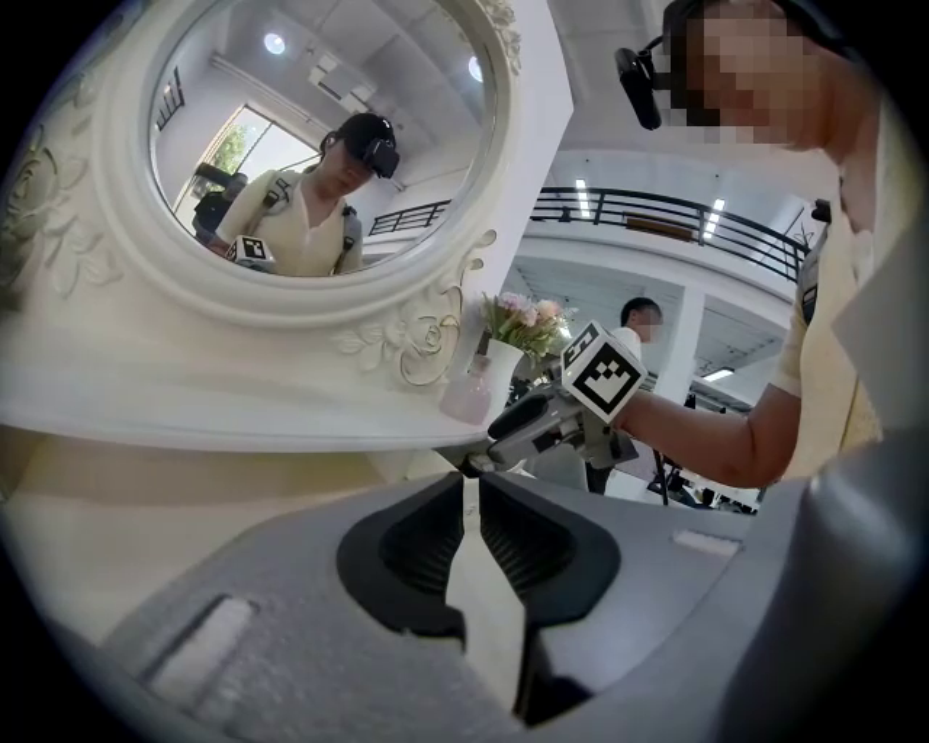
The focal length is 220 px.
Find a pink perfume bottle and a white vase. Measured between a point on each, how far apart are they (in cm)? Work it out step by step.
Pink perfume bottle: at (466, 401), depth ≈ 32.9 cm
White vase: at (504, 357), depth ≈ 43.7 cm
Offset in the image plane ≈ 10.3 cm
Depth offset = 43.7 − 32.9 = 10.8 cm
Distance = √(offset in the image plane² + depth offset²) = √(10.3² + 10.8²) = 14.9 cm
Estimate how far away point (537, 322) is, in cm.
41.9
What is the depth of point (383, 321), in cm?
27.9
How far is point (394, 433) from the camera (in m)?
0.204
